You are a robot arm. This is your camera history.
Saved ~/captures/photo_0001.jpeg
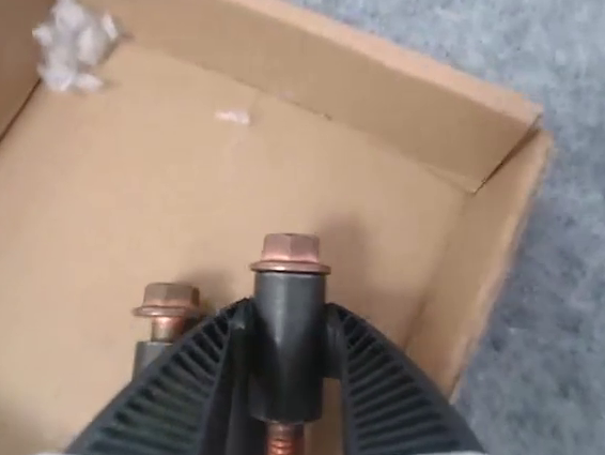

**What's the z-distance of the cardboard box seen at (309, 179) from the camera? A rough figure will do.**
152 mm

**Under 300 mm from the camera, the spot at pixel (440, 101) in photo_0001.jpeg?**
yes

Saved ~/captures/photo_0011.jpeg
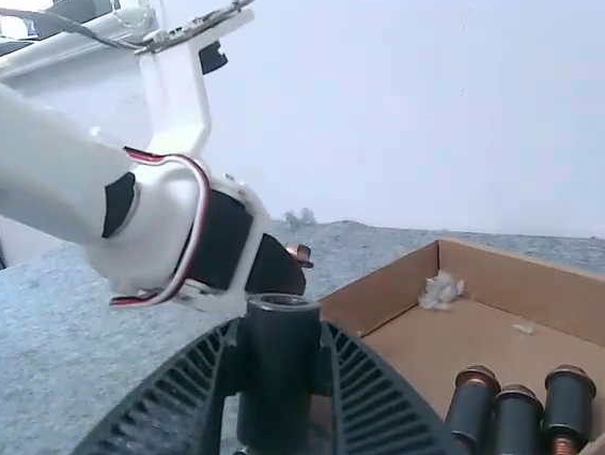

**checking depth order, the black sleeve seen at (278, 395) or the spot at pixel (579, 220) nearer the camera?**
the black sleeve seen at (278, 395)

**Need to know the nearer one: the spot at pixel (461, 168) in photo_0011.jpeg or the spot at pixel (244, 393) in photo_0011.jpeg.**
the spot at pixel (244, 393) in photo_0011.jpeg

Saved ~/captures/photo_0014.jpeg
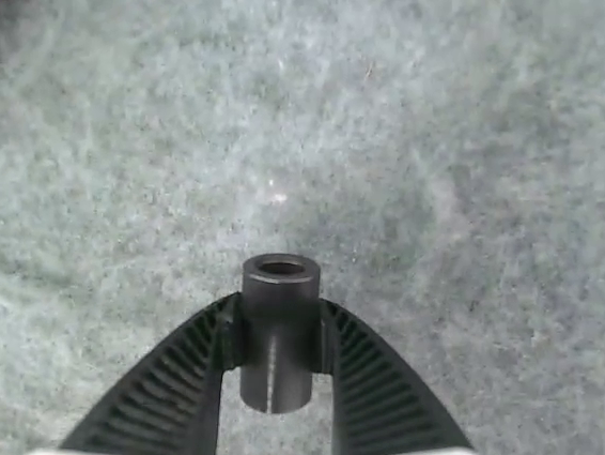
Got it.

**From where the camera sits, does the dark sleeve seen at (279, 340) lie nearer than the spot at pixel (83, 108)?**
yes

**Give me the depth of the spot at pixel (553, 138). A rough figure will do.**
144 mm

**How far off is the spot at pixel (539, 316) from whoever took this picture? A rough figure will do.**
145 mm

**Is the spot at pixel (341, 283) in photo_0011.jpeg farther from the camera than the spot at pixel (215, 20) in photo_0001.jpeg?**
yes

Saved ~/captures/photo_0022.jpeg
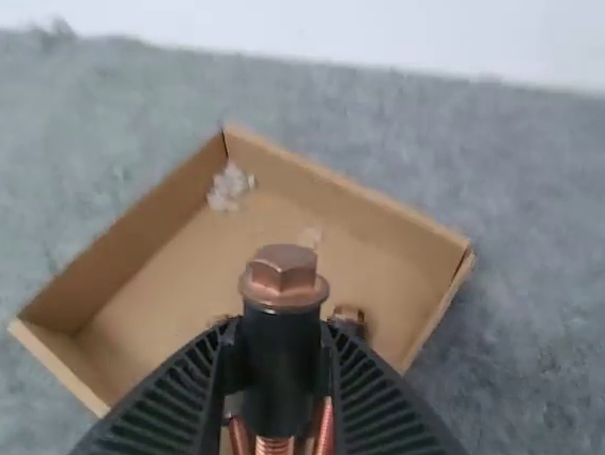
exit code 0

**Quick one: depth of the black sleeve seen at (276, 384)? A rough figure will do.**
113 mm

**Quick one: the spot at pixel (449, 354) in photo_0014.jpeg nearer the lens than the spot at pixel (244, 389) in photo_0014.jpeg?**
no

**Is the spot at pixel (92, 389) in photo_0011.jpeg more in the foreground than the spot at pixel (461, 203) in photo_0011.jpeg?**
yes

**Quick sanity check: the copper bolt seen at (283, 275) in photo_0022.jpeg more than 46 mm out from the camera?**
yes

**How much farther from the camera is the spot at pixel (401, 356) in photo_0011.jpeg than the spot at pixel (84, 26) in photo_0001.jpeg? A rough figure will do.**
117 mm

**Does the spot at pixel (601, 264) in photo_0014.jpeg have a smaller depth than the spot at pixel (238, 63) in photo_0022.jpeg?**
yes

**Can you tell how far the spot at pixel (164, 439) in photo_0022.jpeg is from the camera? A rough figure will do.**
81 mm

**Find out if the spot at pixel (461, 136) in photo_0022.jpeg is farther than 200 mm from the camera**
yes

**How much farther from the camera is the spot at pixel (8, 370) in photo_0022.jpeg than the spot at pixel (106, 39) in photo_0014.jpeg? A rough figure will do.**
103 mm

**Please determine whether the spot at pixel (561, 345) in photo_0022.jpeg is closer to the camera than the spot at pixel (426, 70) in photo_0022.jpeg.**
yes

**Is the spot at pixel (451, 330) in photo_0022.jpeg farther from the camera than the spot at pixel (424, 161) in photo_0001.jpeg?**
yes

